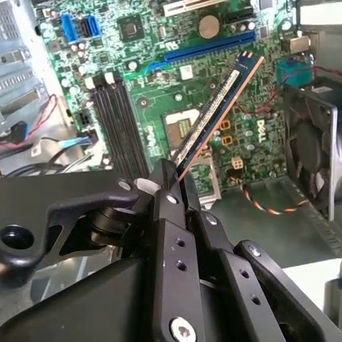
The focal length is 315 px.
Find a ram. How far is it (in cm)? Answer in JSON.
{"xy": [215, 107], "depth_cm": 14.2}
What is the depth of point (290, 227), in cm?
31.0
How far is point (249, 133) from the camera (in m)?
0.346
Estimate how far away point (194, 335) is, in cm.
6.4
